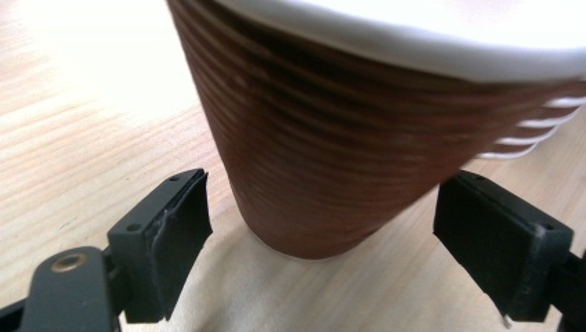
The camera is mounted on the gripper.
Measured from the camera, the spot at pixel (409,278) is 0.124 metres away.
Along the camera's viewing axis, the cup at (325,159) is 0.057 metres out.
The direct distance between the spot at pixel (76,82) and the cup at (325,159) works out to 0.176 metres.
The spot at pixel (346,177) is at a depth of 0.060 metres.
